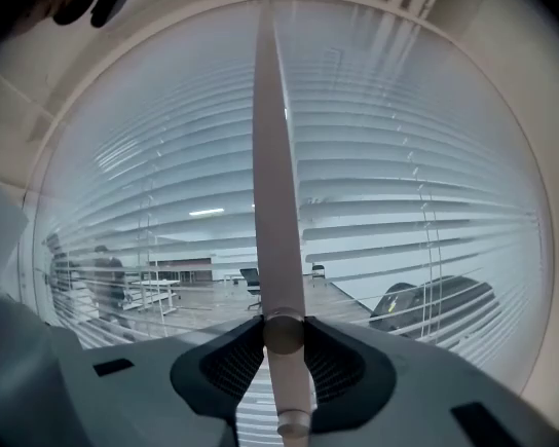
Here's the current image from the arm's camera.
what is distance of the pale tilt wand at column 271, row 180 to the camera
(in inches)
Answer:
Estimated at 5.1 in.
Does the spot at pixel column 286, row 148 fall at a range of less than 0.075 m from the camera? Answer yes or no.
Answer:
no
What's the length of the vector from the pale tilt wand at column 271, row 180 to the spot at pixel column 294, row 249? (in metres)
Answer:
They're about 0.060 m apart.
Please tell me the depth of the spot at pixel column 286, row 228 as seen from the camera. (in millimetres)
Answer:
It's roughly 123 mm from the lens.
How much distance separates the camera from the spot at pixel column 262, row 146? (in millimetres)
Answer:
I'd say 136 mm.
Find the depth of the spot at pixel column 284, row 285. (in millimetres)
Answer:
Somewhere near 114 mm.
